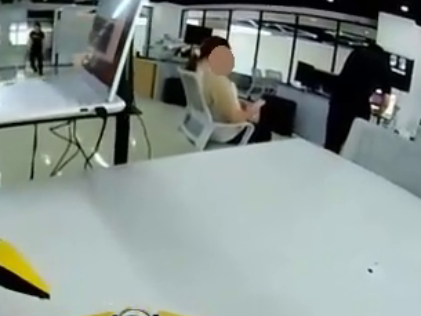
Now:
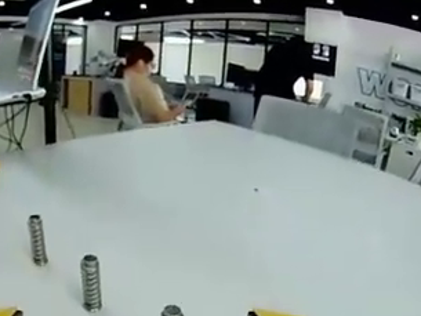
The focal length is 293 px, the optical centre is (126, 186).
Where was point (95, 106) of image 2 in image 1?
[159, 90]
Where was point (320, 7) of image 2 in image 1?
[394, 13]
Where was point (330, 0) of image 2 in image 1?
[404, 8]
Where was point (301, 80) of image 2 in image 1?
[377, 93]
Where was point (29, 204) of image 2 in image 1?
[101, 289]
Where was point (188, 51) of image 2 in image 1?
[255, 43]
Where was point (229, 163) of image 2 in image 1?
[333, 217]
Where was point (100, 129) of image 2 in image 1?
[163, 118]
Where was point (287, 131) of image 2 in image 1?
[377, 165]
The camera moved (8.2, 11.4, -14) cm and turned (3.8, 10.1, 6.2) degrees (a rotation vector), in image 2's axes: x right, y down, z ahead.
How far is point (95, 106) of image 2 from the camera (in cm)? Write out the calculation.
Match in image 1: (159, 90)
Lens distortion: too large to triangulate
Estimated depth ≈ 532.5 cm
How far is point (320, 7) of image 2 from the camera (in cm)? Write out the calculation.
Match in image 1: (394, 13)
Lens distortion: too large to triangulate
Estimated depth ≈ 394.0 cm
